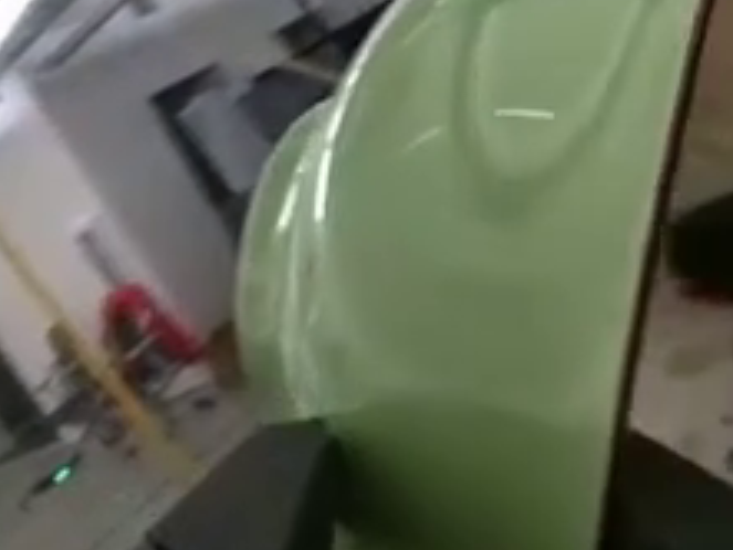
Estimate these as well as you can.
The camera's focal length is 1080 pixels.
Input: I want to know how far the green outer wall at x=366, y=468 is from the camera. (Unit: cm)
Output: 10.1 centimetres
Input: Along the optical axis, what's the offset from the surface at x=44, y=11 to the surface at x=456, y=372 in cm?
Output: -473.5 centimetres
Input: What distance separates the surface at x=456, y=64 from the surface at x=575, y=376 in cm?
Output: 3.5 centimetres
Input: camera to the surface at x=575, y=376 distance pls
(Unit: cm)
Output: 8.5 centimetres
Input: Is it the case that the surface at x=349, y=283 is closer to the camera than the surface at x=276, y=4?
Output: yes
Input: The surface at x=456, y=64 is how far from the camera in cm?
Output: 10.4 centimetres
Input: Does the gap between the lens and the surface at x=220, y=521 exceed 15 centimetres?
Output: no
